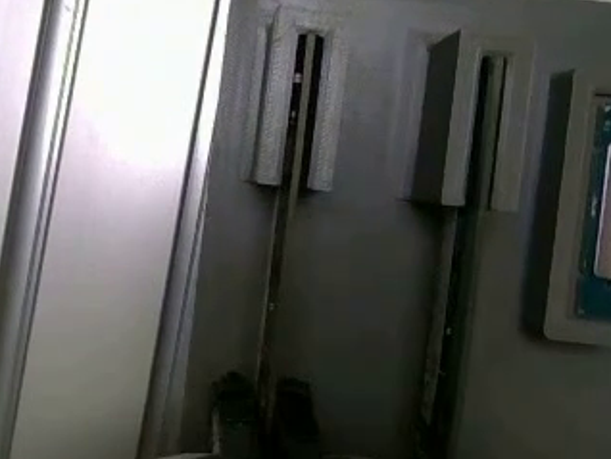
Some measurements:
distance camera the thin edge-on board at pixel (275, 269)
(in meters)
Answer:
0.169 meters.
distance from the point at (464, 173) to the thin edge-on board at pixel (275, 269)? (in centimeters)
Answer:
4.5 centimeters.
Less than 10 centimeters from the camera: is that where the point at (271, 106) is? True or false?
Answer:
False.
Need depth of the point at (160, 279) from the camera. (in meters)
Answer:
0.176 meters.
